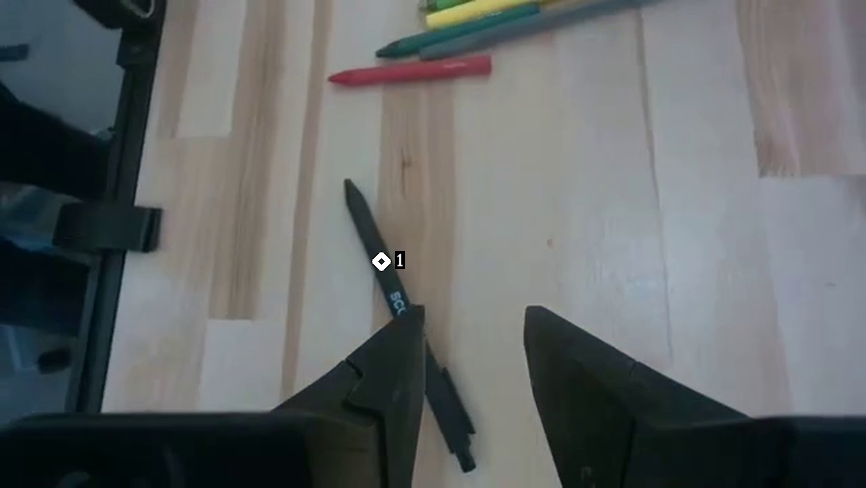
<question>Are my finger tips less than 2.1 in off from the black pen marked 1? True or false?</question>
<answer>False</answer>
